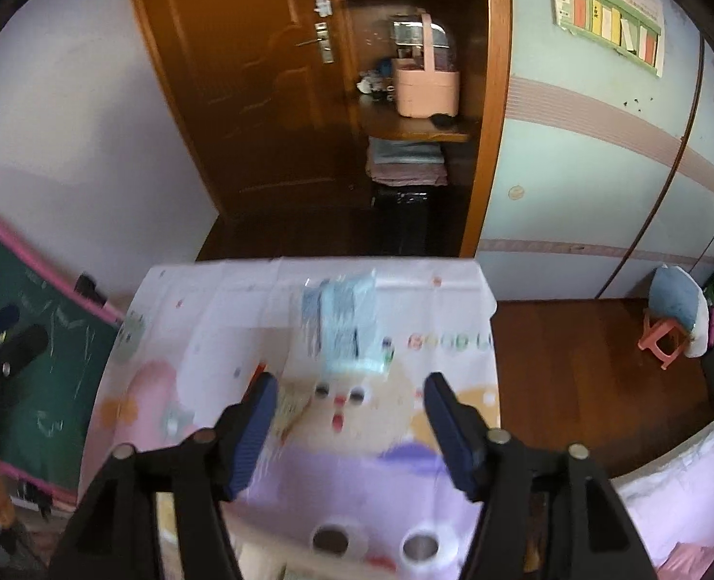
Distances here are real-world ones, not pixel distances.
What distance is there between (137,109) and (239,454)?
1447 mm

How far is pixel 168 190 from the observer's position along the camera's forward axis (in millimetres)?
1143

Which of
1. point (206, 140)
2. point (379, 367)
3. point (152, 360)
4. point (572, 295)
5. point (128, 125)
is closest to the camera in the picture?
point (379, 367)

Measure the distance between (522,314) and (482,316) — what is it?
901 mm

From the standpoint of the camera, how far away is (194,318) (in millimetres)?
441

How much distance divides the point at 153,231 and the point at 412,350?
125.8 cm

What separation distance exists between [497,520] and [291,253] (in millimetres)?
1456

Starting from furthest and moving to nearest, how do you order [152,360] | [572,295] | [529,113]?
1. [572,295]
2. [529,113]
3. [152,360]

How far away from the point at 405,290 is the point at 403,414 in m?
0.182

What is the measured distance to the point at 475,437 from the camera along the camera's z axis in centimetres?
7.2

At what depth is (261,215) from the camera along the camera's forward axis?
5.393 ft

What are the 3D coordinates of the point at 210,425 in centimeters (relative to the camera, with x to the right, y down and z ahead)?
(-19.7, 18.2, 33.2)

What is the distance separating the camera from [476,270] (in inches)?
17.38

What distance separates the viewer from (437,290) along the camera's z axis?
0.425 meters

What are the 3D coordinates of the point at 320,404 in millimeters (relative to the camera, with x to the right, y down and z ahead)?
(-44, 141, 342)

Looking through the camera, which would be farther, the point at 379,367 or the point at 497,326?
the point at 497,326

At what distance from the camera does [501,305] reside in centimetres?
115.3

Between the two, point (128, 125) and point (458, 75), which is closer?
point (458, 75)

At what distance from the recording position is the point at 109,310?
57.1 centimetres

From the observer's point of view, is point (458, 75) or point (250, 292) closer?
point (250, 292)

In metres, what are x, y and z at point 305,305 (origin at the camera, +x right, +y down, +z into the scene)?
(-0.070, 0.021, 0.396)

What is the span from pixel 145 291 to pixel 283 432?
427 millimetres

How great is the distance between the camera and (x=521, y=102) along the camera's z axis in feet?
1.648
